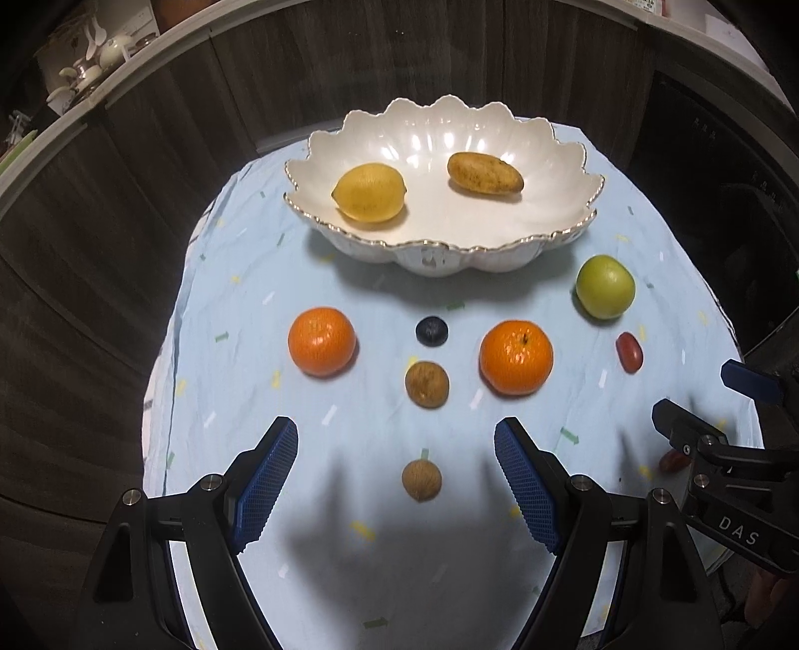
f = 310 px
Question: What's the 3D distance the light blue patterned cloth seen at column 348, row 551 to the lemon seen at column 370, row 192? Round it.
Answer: Close to 0.26 m.

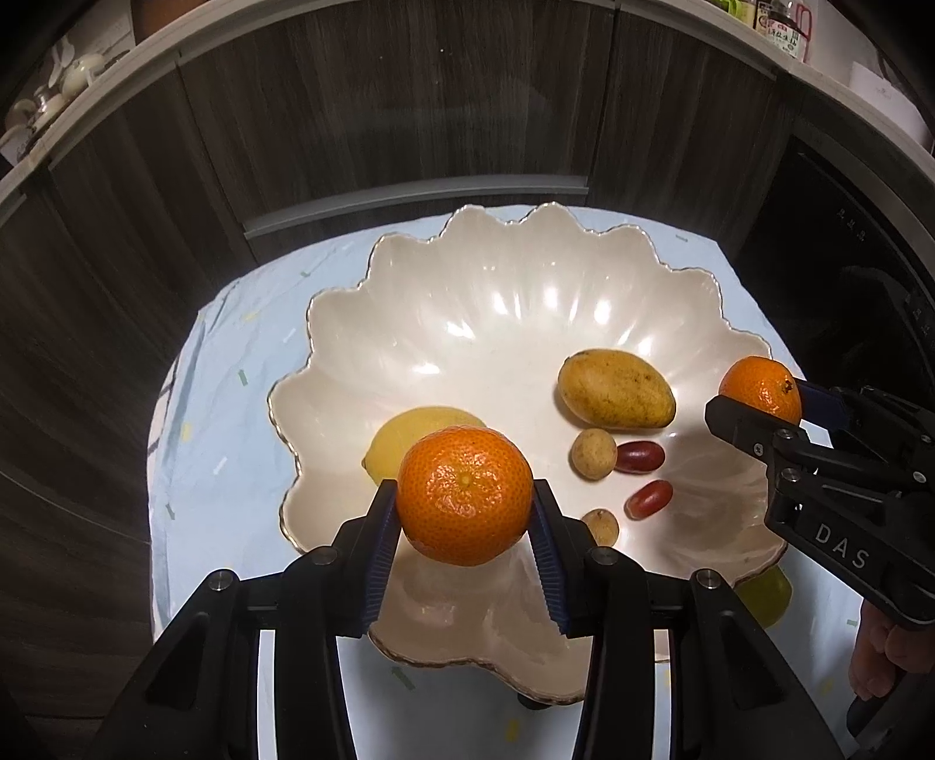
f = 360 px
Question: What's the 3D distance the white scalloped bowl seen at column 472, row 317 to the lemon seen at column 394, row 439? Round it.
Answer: Close to 0.12 m.

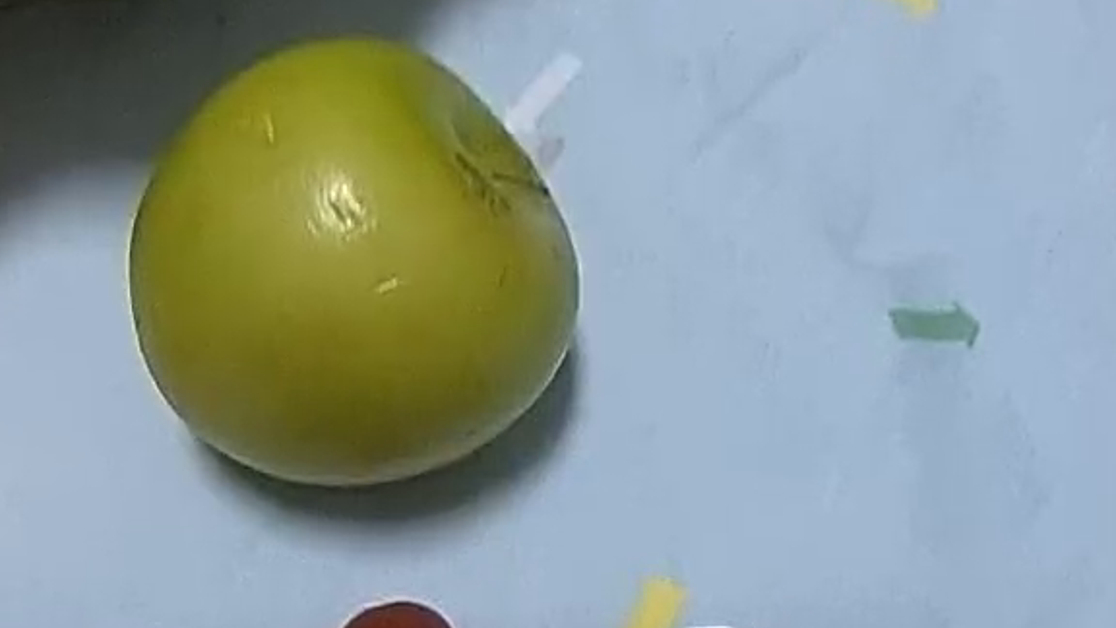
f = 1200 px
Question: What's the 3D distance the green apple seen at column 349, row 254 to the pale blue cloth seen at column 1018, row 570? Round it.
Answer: Close to 0.09 m.

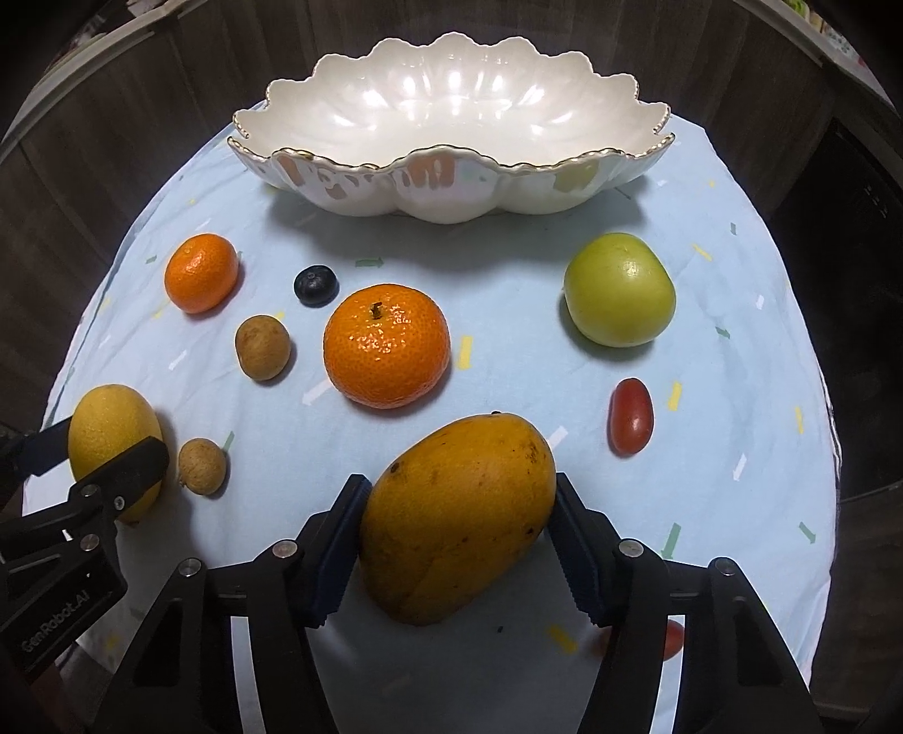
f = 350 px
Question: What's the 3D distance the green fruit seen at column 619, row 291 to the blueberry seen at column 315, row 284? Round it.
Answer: Close to 0.13 m.

